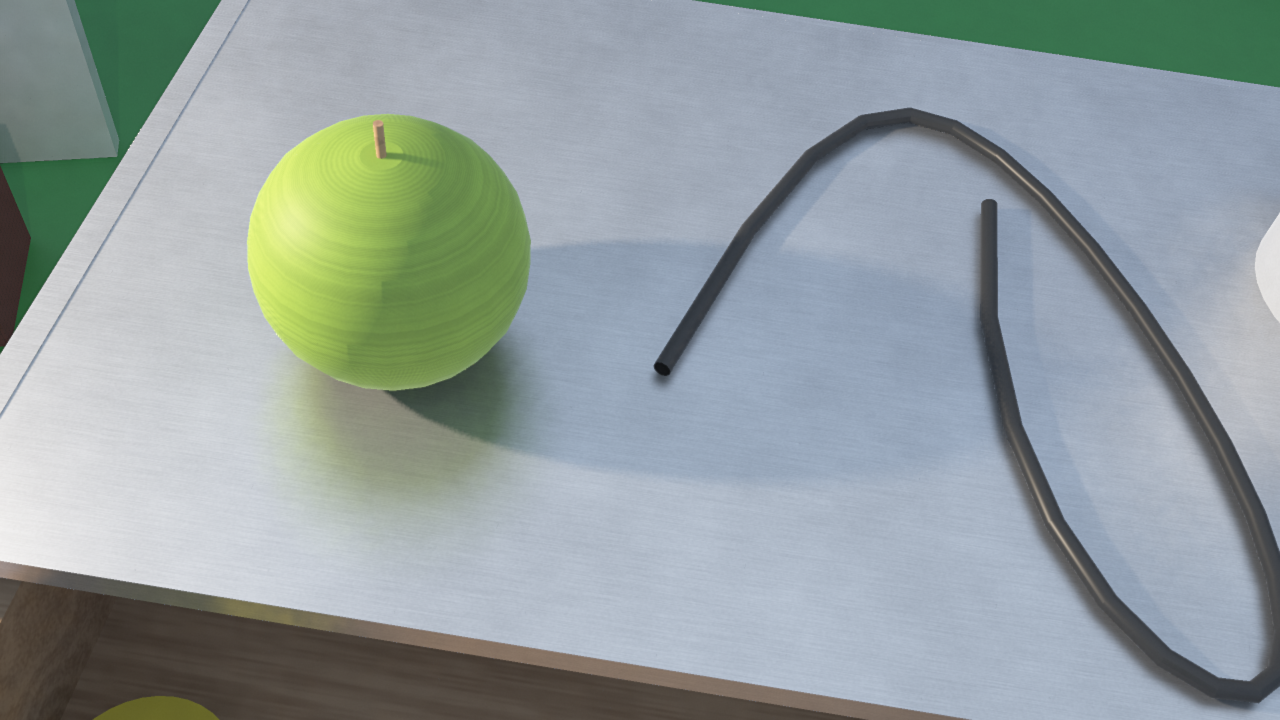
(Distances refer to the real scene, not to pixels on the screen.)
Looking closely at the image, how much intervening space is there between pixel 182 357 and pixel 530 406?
10.0 cm

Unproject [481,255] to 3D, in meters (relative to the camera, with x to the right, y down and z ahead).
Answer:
(-0.040, -0.026, 0.307)

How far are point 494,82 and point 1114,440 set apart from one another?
0.785ft

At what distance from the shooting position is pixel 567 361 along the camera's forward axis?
14.06 inches

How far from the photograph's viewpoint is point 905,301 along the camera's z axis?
0.383 m

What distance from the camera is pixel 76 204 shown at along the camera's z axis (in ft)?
6.693

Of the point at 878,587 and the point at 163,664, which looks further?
the point at 163,664

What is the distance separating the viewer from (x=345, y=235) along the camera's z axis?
0.295 metres

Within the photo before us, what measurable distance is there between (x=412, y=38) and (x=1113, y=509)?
288mm

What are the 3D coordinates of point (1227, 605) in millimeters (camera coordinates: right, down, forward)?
(154, 65, 322)

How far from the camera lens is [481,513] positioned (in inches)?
12.67

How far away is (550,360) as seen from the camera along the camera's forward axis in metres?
0.357

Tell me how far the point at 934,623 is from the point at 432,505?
13.3 cm

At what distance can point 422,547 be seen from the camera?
12.37 inches

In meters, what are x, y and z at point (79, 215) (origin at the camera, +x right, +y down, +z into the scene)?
(-0.926, -0.239, 2.025)

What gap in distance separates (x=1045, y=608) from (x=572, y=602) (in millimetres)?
122

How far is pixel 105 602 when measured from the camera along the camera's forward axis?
37.9 cm

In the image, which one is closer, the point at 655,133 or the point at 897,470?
the point at 897,470

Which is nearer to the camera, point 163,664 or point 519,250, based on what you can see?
point 519,250

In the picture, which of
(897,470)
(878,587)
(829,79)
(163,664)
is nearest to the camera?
(878,587)

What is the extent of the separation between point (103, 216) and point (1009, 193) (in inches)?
11.63

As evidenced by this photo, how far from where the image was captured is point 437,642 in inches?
11.96

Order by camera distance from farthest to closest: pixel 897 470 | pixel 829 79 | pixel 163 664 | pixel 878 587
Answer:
pixel 829 79 → pixel 163 664 → pixel 897 470 → pixel 878 587
